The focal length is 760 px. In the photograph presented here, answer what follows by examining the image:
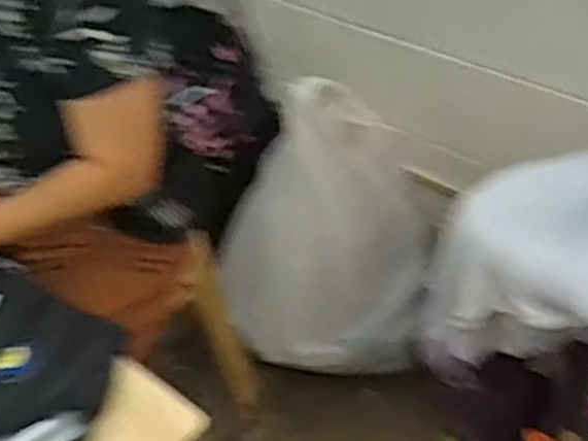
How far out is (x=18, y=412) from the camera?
0.804m

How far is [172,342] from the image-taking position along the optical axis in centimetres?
152.8

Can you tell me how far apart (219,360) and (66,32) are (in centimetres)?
77.1

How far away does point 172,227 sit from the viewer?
111.1 cm

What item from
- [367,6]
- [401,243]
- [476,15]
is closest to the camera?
[476,15]

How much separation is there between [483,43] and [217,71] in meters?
0.655

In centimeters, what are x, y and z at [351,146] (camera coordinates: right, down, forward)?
(10.5, -13.4, 138.3)

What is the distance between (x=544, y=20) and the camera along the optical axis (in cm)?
116.1

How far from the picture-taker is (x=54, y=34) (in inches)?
35.55

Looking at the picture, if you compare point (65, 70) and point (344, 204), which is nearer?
point (65, 70)

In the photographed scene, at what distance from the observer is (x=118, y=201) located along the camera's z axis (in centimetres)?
102.7

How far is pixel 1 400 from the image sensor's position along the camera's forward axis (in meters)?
0.819

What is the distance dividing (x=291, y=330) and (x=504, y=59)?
0.669m

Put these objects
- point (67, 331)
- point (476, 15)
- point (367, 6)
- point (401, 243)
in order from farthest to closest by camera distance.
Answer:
point (401, 243)
point (367, 6)
point (476, 15)
point (67, 331)

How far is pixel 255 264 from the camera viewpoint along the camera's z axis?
5.145 feet

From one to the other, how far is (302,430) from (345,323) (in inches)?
11.61

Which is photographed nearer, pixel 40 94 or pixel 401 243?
pixel 40 94

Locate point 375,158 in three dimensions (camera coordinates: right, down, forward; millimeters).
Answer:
(152, -117, 1421)

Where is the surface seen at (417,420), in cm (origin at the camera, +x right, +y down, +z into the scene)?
(25.3, 41.0, 155.2)

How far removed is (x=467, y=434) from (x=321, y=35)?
33.91 inches

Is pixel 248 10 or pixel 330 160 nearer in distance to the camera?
pixel 330 160

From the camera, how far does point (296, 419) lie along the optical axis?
5.497 ft

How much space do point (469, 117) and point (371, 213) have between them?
0.303 metres
